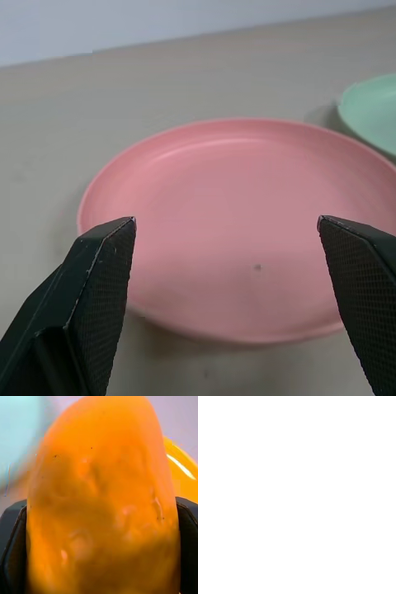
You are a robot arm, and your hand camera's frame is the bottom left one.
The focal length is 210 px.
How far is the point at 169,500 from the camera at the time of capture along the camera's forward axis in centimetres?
7.4

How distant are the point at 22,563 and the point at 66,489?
0.029m

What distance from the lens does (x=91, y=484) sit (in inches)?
2.60

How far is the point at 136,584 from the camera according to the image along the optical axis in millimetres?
64

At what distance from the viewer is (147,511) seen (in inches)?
2.65

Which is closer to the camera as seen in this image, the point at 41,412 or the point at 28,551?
the point at 28,551

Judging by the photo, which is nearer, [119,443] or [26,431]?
[119,443]

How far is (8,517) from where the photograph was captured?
0.232ft

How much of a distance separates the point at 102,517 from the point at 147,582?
0.024 meters

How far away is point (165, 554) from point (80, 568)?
0.028 meters

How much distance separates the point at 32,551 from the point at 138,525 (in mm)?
34

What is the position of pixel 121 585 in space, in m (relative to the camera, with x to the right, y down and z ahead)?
(0.006, 0.026, 0.063)

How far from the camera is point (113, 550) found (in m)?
0.062

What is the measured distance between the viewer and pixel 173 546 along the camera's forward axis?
7.2cm

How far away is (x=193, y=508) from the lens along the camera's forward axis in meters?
0.079

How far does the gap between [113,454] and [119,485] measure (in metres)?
0.011

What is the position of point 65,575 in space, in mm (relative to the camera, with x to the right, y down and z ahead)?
(-10, 24, 62)

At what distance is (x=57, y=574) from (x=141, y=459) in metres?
0.045

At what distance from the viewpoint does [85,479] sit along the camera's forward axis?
0.217ft

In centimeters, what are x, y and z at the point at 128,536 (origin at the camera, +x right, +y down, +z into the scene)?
(0.8, 1.2, 6.4)
